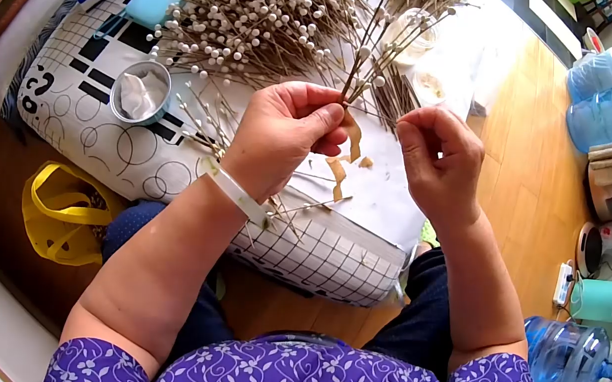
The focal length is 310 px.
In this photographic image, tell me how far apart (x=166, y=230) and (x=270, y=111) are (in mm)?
126

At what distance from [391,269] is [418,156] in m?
0.205

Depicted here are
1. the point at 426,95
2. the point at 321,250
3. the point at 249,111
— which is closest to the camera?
the point at 249,111

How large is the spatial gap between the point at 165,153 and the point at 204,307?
19.0 centimetres

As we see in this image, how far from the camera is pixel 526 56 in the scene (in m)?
1.024

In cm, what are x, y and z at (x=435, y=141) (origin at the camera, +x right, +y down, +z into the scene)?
(11.1, -4.2, 24.4)

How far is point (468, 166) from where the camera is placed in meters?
0.219

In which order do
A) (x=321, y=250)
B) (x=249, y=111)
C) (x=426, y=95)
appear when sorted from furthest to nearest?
(x=426, y=95) → (x=321, y=250) → (x=249, y=111)

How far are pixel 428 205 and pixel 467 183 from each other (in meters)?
0.039

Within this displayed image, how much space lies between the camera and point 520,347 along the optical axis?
0.259 meters

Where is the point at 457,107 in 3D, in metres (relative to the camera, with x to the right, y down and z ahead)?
(0.245, -0.134, 0.439)

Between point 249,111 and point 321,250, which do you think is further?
point 321,250

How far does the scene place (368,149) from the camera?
15.57 inches

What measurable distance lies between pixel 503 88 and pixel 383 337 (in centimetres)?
103.5

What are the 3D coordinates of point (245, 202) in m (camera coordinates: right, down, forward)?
(-0.045, 0.009, 0.224)

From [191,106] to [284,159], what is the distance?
0.205 m

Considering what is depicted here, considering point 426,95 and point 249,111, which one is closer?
point 249,111

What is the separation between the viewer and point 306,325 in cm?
76.2

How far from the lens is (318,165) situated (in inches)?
14.98

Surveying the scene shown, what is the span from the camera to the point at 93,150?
334mm

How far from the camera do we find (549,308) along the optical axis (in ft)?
2.838

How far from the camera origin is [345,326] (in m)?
0.777
